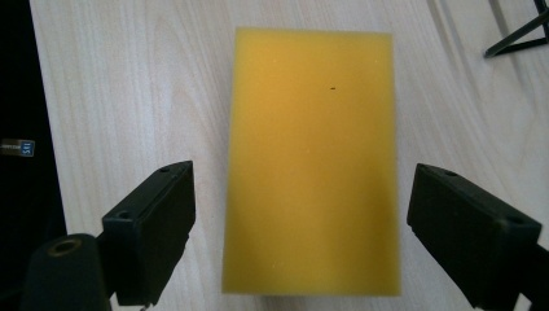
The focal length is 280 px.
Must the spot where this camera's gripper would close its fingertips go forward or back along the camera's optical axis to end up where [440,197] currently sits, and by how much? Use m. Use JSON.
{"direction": "back", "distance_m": 0.035}

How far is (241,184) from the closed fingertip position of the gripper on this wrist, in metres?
0.02

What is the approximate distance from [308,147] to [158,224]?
6.6 centimetres

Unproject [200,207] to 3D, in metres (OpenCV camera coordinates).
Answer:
(-0.038, 0.027, 0.144)

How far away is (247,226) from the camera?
0.11 metres

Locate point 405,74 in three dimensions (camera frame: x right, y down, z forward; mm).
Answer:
(73, -45, 156)

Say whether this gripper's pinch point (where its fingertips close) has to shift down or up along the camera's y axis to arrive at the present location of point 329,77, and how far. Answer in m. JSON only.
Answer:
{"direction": "up", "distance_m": 0.040}

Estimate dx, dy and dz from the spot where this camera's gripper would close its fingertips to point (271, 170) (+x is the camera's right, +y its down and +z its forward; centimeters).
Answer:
(-1.0, 0.0, 0.1)

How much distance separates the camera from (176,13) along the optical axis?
158 millimetres

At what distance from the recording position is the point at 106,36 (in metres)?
0.15

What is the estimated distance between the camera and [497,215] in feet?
0.20

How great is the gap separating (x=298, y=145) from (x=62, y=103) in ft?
0.43

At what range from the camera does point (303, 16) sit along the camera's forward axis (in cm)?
16.0

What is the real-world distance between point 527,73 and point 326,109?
13.0 cm

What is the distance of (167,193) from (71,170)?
106 mm

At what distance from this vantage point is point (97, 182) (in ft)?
0.47

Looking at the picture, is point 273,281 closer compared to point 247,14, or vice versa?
point 273,281

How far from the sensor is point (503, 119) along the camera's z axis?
0.503 feet

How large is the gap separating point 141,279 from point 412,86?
0.510ft

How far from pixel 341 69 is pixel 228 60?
0.07 meters

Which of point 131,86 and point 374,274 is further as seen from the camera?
point 131,86

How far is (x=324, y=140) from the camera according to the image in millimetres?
115

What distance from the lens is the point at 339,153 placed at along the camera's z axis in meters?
0.11

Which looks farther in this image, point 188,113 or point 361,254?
point 188,113

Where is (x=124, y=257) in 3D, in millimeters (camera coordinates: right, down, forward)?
(-33, 22, 61)
